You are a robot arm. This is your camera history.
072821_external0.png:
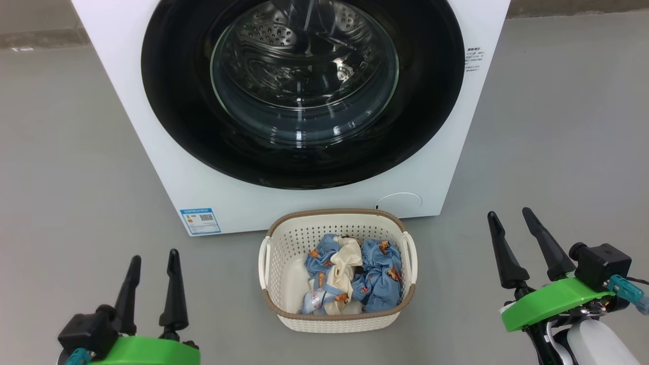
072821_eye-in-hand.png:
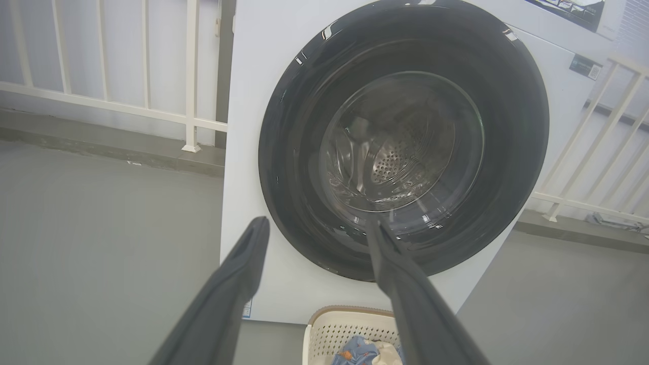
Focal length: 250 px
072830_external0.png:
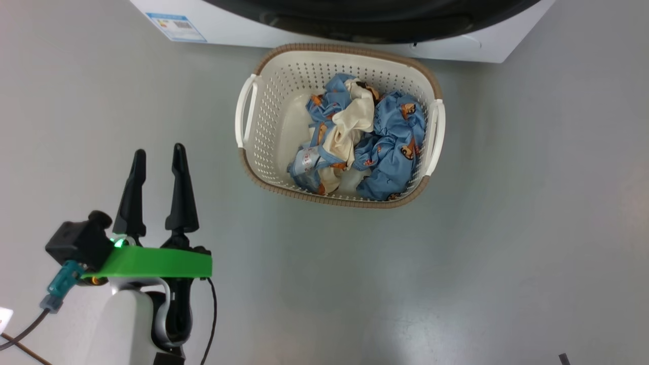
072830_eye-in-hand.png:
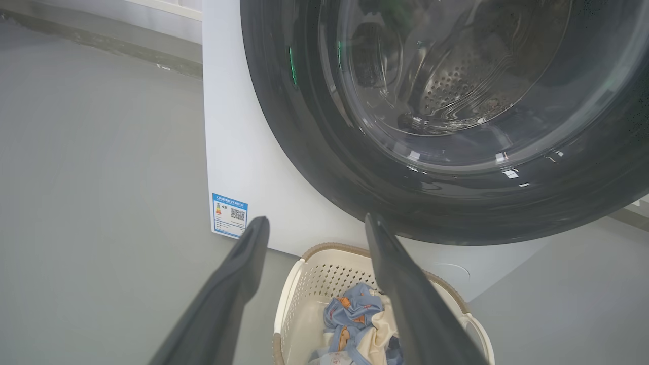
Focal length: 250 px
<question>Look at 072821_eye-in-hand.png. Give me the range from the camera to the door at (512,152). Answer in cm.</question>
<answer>41 cm.</answer>
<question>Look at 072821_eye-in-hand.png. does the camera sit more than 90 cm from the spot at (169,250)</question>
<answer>Nope.</answer>
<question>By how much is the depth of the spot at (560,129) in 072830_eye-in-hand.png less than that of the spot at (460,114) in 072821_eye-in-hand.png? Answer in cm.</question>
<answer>12 cm.</answer>
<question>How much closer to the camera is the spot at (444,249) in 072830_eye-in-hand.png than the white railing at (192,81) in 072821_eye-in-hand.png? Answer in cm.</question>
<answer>50 cm.</answer>
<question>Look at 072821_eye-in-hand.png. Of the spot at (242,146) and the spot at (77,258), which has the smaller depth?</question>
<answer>The spot at (242,146).</answer>
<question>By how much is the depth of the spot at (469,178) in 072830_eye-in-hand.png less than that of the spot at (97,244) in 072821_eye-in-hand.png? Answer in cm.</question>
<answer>32 cm.</answer>
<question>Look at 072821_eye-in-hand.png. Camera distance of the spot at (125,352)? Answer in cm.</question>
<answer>45 cm.</answer>
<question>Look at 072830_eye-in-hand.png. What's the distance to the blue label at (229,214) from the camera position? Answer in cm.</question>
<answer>46 cm.</answer>
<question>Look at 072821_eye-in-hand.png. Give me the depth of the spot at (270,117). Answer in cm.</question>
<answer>35 cm.</answer>
